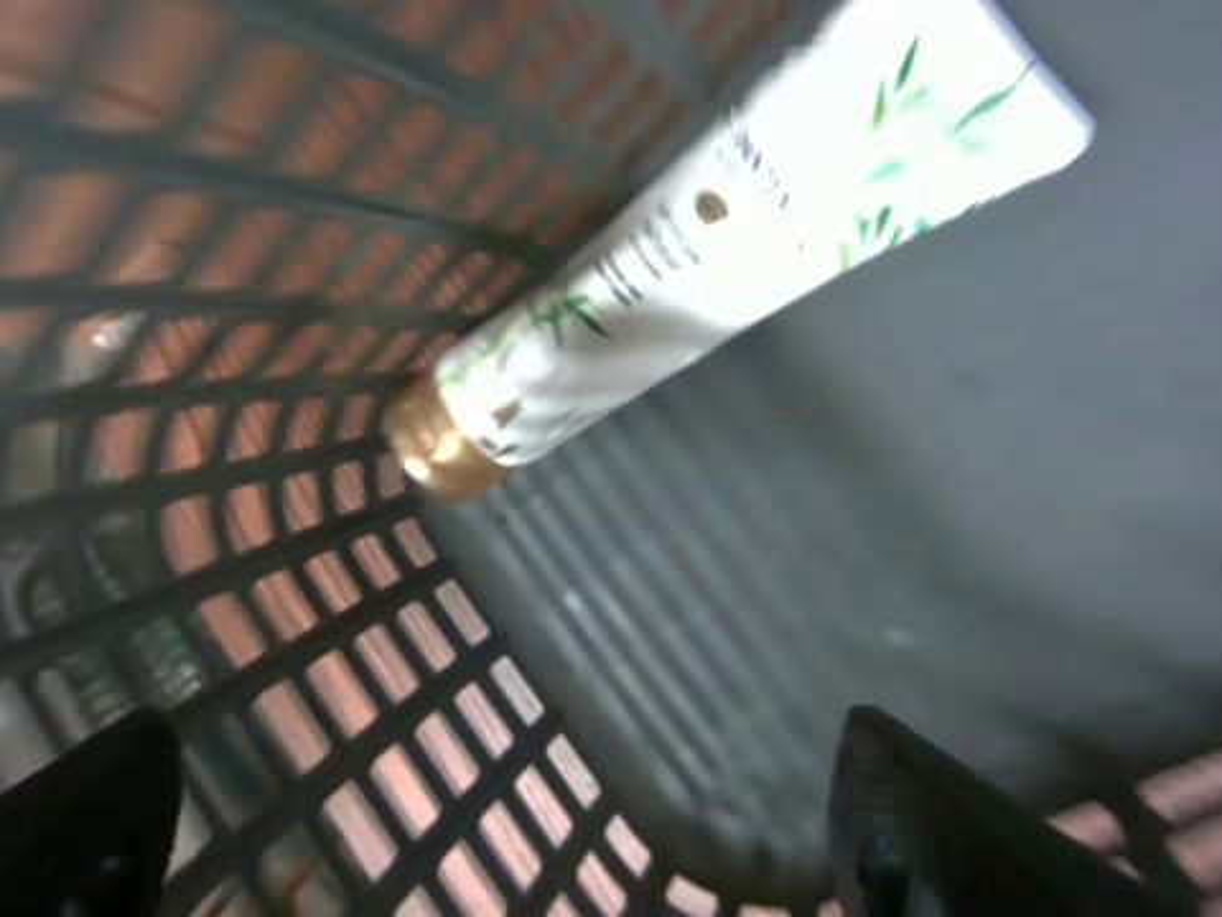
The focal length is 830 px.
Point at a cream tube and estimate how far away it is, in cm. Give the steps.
Location: (912, 115)
Opposite edges: (436, 372), (1024, 46)
Apparent size = √((1024 - 436)² + (372 - 46)²) = 672 px
Real size ≈ 18.8 cm
Distance from the camera = focal length · real size / apparent size = 830 · 18.8 / 672 = 23.2 cm
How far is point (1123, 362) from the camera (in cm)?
22.7
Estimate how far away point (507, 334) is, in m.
0.262
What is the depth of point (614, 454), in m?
0.301
